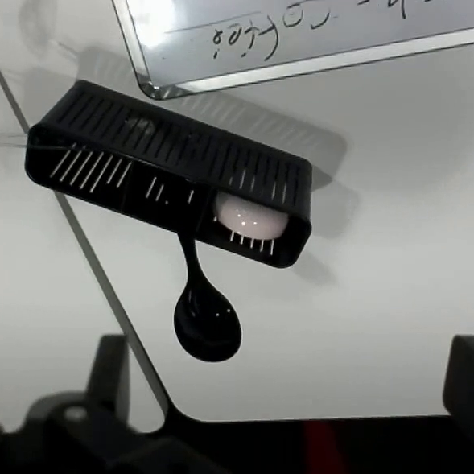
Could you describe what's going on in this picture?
A black slotted caddy sits against a smooth white surface, with a pale rounded object inside it and a black piece with a spoon-shaped end extending below. Part of a board with dark handwriting shows at the top. Dark gripper fingers poke in at the lower left and right edges.

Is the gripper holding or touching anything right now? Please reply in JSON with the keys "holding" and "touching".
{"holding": null, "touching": null}

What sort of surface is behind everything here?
It is a smooth, white, panel-like surface with a dark gap running between sections.

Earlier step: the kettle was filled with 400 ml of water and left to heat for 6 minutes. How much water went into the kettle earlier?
The kettle was filled with 400 ml of water.

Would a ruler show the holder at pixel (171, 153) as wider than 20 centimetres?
No

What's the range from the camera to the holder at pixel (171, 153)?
52.5 centimetres

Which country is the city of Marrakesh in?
Marrakesh is in Morocco.

